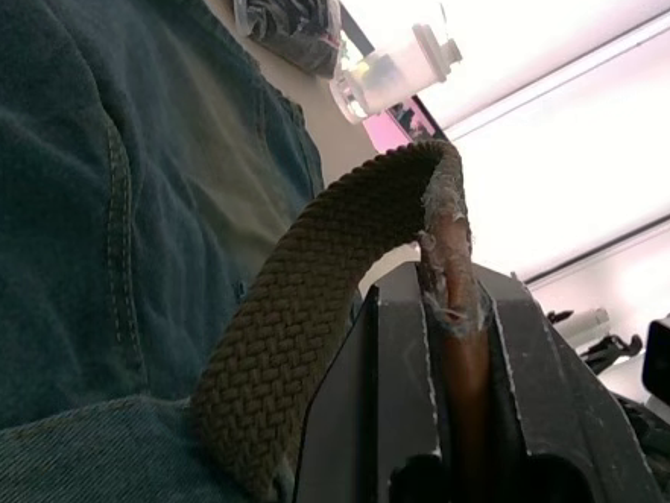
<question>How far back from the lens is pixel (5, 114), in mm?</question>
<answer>approximately 201 mm</answer>
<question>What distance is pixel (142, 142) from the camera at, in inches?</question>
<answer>approximately 10.8 in</answer>
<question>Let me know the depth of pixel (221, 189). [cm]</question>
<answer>approximately 33.9 cm</answer>
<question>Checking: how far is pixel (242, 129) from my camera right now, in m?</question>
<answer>approximately 0.412 m</answer>
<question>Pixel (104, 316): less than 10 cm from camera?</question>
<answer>no</answer>
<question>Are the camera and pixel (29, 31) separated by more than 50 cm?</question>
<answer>no</answer>
